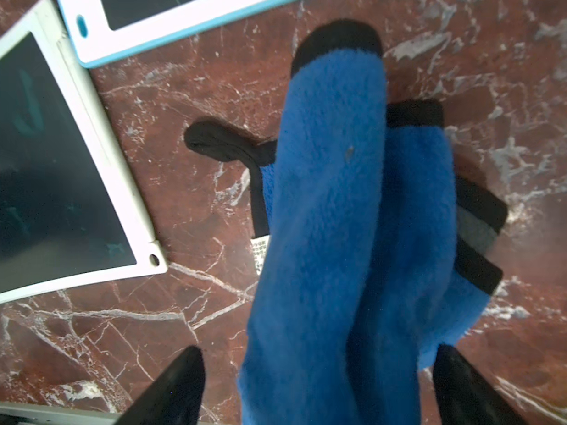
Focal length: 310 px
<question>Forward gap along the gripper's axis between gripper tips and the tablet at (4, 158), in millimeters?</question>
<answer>137 millimeters forward.</answer>
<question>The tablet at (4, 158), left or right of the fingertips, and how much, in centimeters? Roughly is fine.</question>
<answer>I'd say 22 centimeters to the left.</answer>
